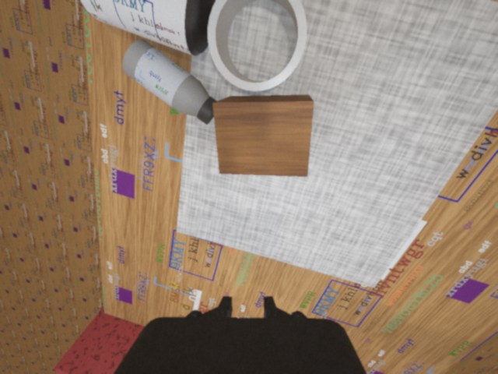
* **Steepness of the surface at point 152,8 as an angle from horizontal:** 19 deg
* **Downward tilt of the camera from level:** 62 deg
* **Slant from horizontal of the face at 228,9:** 90 deg
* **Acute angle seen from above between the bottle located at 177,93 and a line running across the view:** 34 deg
